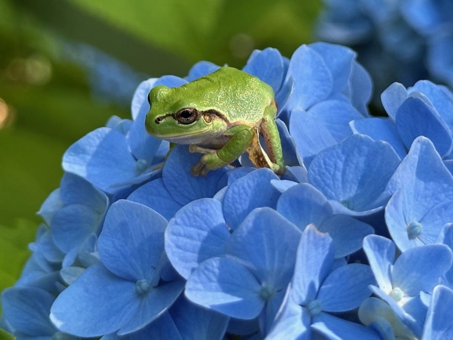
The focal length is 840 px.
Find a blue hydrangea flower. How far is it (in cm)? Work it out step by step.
Location: (119, 277)
Edge pixels: (85, 336), (157, 213)
Span in pixels = sqrt((157 - 85)**2 + (336 - 213)**2) = 143 px
Physical span ~ 3.1 cm
Depth = focal length * physical span / span in pixels = 840 * 3.1 / 143 = 18.2 cm
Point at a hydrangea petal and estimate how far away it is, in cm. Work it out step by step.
Location: (354, 170)
Edge pixels: (310, 183), (398, 158)
Span in pixels = sqrt((398 - 310)**2 + (183 - 158)**2) = 91 px
Physical span ~ 2.0 cm
Depth = focal length * physical span / span in pixels = 840 * 2.0 / 91 = 18.5 cm
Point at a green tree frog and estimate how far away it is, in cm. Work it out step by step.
Location: (218, 119)
Edge pixels: (150, 104), (278, 133)
Span in pixels = sqrt((278 - 150)**2 + (133 - 104)**2) = 131 px
Physical span ~ 3.2 cm
Depth = focal length * physical span / span in pixels = 840 * 3.2 / 131 = 20.5 cm
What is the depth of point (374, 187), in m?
0.18
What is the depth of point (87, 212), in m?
0.21
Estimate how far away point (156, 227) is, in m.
0.18
